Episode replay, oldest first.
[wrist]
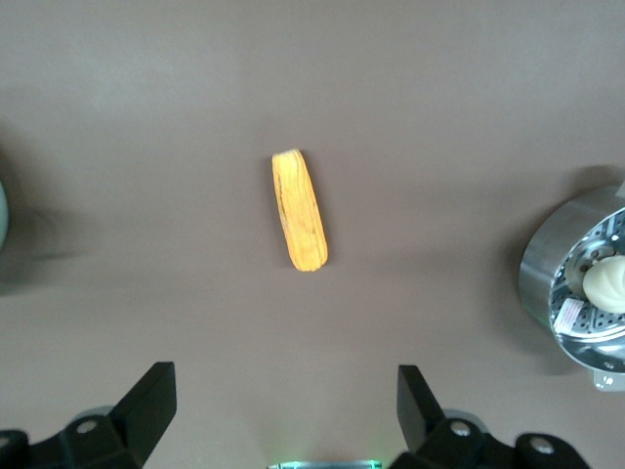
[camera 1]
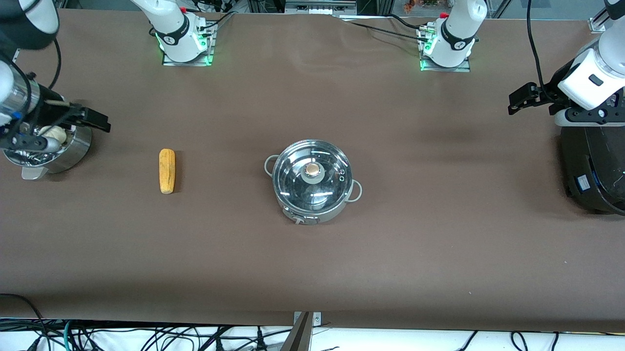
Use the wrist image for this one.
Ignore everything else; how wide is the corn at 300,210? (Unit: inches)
About 1.9 inches across.
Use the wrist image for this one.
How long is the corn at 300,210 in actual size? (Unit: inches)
6.0 inches end to end.
